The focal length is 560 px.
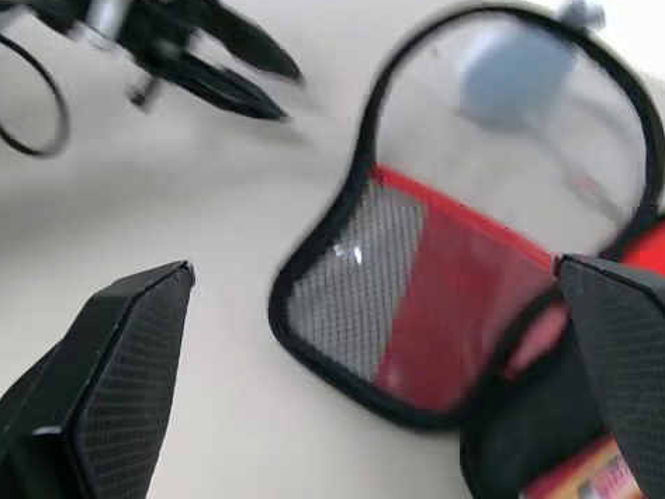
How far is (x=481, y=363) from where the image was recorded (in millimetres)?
261

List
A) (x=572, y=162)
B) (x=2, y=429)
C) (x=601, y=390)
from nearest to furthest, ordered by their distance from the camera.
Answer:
(x=2, y=429) < (x=601, y=390) < (x=572, y=162)

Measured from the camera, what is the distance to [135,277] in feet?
0.296

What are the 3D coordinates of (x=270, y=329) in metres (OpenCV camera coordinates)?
(-0.029, 0.038, 0.265)

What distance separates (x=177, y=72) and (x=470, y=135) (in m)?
0.193

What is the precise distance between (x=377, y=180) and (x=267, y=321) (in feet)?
0.309

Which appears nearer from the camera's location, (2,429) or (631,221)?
(2,429)

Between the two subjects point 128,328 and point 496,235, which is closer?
point 128,328

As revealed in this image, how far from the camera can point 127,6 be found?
296mm

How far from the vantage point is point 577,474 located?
0.214m

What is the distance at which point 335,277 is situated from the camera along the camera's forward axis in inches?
11.51

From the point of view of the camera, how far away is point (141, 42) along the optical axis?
12.30 inches

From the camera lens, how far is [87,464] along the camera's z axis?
62 mm

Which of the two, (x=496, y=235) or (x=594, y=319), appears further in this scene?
(x=496, y=235)

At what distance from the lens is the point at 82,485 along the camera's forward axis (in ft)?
0.203

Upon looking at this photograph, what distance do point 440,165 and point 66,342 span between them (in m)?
0.307

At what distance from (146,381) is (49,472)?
0.020m

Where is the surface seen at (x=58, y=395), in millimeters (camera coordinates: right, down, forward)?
(-31, 17, 62)

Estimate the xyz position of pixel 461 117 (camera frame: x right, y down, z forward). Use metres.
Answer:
(0.090, -0.092, 0.384)

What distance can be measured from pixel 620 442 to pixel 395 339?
0.184 m

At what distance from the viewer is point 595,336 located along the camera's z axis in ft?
0.311

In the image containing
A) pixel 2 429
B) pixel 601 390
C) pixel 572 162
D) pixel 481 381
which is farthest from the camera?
pixel 572 162

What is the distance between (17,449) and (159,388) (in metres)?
0.028
